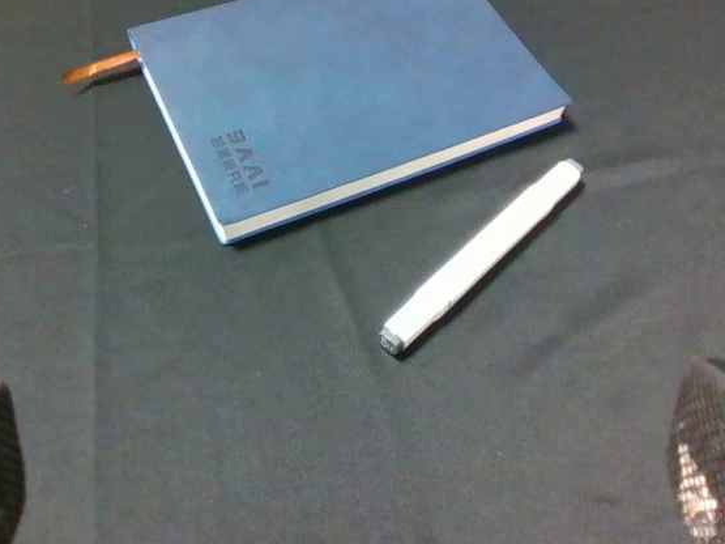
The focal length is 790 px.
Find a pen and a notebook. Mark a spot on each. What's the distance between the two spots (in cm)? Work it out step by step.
Pen: pixel (480, 256), depth ≈ 39.4 cm
Notebook: pixel (346, 88), depth ≈ 43.7 cm
Gap across the image ≈ 11.2 cm
Depth gap = 43.7 − 39.4 = 4.3 cm
Straight-line distance = √(gap across the image² + depth gap²) = √(11.2² + 4.3²) = 12.0 cm
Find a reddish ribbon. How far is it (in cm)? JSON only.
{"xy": [99, 69], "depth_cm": 45.2}
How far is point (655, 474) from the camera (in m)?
0.343
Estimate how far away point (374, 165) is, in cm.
40.8
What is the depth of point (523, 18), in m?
0.505
